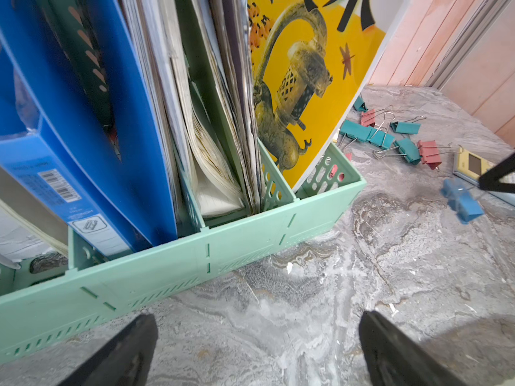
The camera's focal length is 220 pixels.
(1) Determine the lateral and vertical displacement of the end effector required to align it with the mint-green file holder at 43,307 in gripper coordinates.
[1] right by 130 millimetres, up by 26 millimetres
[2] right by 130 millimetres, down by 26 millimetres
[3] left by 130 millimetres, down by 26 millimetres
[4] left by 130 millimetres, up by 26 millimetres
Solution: 3
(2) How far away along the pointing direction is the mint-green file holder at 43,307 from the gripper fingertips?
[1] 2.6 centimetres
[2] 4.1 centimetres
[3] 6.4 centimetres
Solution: 1
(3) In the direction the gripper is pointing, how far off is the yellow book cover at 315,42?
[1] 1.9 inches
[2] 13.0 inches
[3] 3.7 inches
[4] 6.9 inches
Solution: 4
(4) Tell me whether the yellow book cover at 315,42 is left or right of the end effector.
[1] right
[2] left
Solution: 1
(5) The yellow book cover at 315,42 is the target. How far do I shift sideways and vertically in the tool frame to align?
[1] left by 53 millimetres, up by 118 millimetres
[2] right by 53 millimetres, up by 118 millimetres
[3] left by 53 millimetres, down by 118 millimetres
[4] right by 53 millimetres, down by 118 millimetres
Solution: 2
